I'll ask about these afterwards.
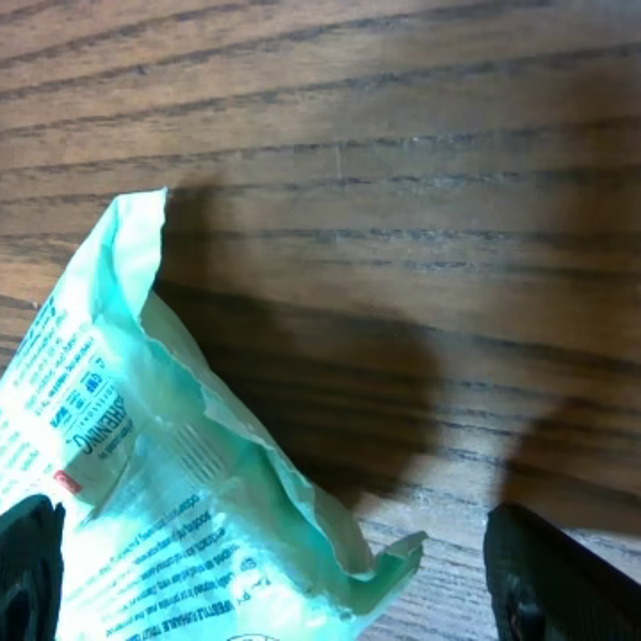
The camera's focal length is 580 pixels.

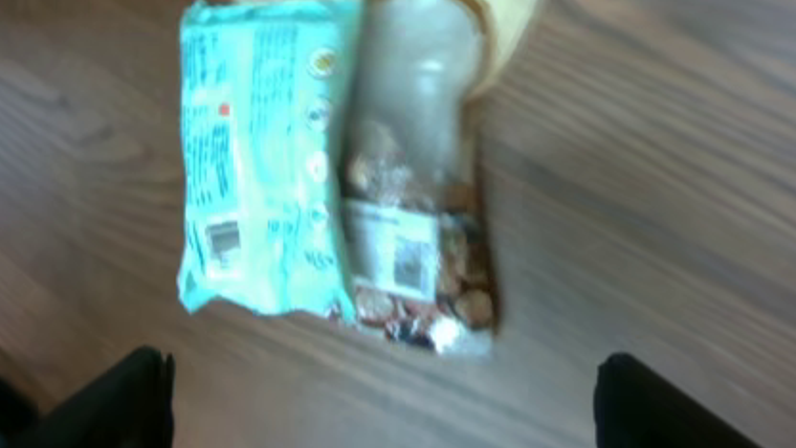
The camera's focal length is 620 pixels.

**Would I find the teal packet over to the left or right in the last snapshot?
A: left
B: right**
A

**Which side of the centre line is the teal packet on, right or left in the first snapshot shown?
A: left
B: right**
A

